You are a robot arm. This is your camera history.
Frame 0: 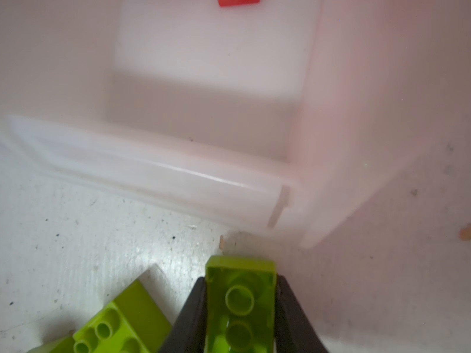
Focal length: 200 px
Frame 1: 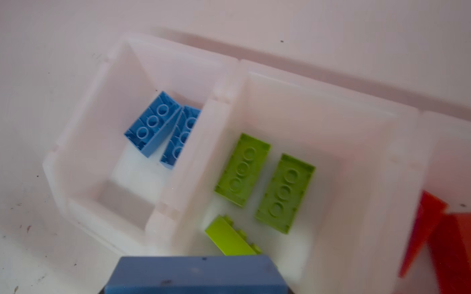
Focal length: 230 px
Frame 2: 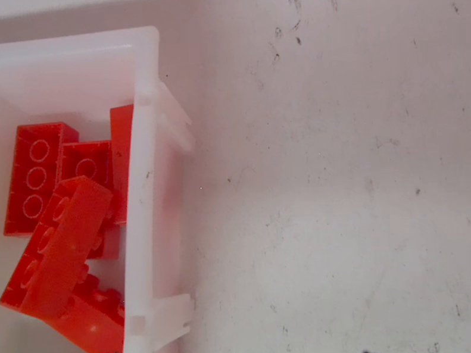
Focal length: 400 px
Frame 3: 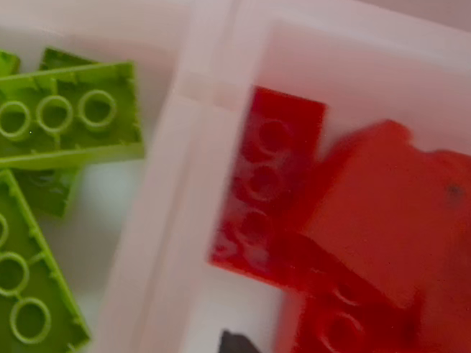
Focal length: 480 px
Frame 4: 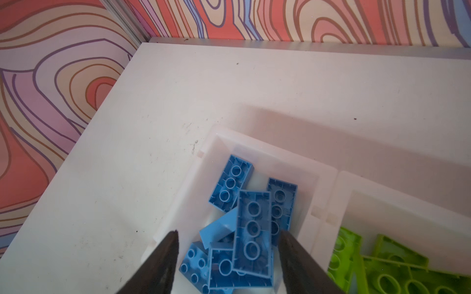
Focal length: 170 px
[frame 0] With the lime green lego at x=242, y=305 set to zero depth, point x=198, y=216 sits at 0.023 m.
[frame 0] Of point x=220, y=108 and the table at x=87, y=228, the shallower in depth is point x=220, y=108.
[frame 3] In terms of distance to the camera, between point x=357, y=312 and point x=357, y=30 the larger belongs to point x=357, y=312.
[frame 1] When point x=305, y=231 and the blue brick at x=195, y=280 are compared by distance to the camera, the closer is the blue brick at x=195, y=280.
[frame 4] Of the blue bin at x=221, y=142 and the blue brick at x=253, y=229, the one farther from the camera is the blue bin.
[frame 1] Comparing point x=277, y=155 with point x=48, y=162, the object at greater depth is point x=277, y=155.
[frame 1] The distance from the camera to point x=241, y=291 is 0.074 m.
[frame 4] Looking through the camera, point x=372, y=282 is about 0.131 m away.
